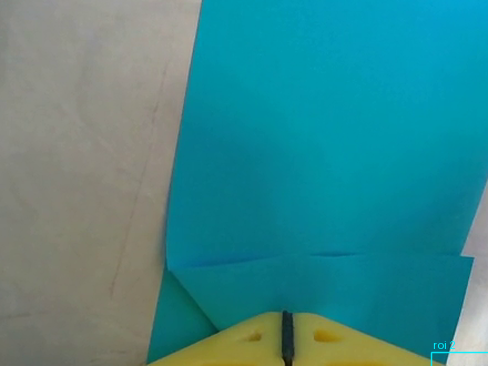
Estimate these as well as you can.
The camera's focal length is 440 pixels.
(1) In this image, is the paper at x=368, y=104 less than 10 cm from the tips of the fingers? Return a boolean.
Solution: True
